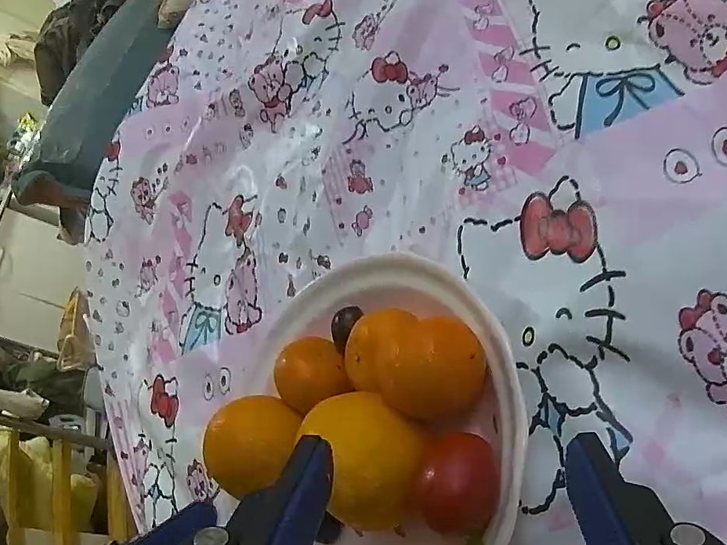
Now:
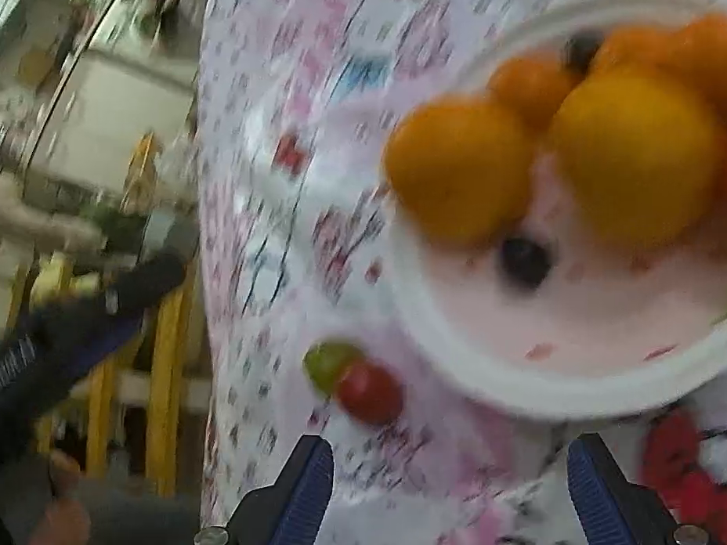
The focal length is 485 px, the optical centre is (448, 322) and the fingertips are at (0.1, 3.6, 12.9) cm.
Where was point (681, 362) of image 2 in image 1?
out of view
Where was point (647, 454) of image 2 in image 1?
out of view
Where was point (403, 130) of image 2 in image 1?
[211, 429]
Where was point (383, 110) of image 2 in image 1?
[219, 368]
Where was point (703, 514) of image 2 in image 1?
out of view
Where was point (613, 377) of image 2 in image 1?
out of view
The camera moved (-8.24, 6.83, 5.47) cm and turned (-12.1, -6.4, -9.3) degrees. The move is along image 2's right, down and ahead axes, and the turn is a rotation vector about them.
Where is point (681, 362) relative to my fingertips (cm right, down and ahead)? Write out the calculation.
In image 1: out of view, so can't triangulate
Estimated depth: about 13.4 cm
Right of the camera: about 7.1 cm
Down from the camera: about 1.2 cm
Offset = (right, down, depth) - fingertips = (7.1, 1.2, 13.4) - (0.1, 3.6, 12.9) = (7.0, -2.4, 0.5) cm
Between the fingers? no
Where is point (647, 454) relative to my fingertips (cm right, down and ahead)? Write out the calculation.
In image 1: out of view, so can't triangulate
Estimated depth: about 15.2 cm
Right of the camera: about 6.8 cm
Down from the camera: about 4.5 cm
Offset = (right, down, depth) - fingertips = (6.8, 4.5, 15.2) - (0.1, 3.6, 12.9) = (6.7, 0.9, 2.3) cm
Between the fingers? no
